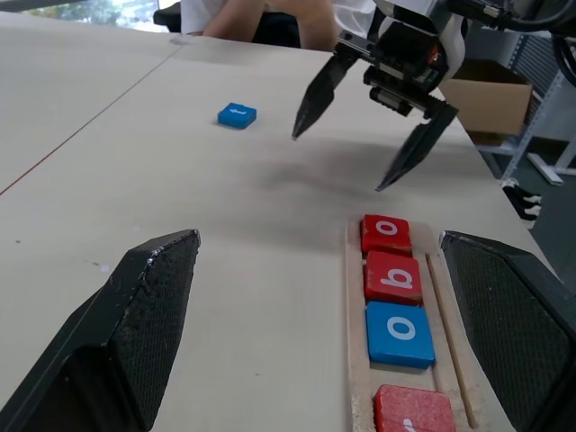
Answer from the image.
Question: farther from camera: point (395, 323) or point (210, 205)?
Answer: point (210, 205)

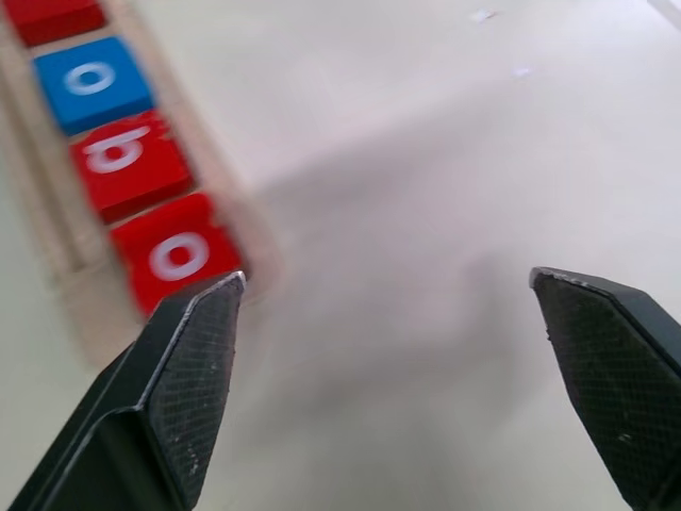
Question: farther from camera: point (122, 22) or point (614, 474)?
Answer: point (122, 22)

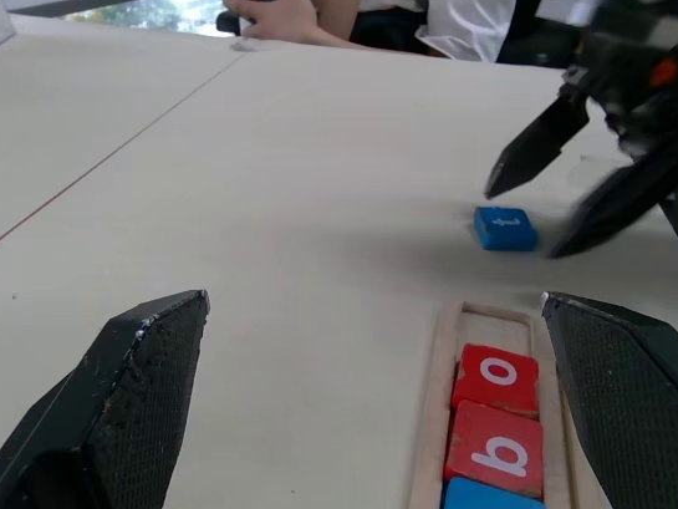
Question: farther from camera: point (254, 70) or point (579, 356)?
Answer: point (254, 70)

